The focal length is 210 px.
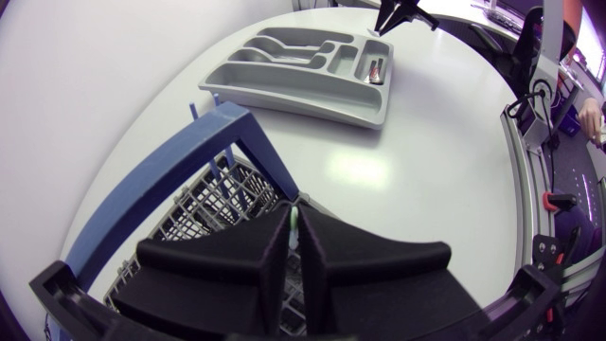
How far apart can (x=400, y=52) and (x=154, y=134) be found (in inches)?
24.97

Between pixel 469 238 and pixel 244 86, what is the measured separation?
19.57 inches

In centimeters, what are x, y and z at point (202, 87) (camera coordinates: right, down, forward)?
(-18.5, -13.4, 38.9)

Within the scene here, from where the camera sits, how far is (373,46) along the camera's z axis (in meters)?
0.445

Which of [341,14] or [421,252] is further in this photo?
[341,14]

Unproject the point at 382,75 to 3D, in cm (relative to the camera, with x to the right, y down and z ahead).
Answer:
(18.1, -16.3, 39.4)

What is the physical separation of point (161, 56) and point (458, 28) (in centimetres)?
153.4

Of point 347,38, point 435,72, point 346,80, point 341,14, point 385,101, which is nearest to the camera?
point 385,101

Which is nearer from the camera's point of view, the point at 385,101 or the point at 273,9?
the point at 385,101

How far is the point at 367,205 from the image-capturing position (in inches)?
10.21

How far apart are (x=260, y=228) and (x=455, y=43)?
2.576 feet

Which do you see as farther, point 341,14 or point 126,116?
point 341,14

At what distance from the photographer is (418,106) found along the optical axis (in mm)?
342

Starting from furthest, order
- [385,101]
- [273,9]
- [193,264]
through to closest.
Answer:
1. [273,9]
2. [385,101]
3. [193,264]

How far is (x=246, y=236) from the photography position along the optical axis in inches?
2.41

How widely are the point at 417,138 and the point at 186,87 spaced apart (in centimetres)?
55.7

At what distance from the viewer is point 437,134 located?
0.300 m

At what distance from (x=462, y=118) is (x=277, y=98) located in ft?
1.134

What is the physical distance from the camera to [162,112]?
0.469 metres

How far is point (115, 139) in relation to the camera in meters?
0.451

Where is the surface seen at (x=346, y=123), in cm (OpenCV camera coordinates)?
(8.5, -5.1, 34.3)

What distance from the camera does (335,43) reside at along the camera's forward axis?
42.3 centimetres

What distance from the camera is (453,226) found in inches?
8.45
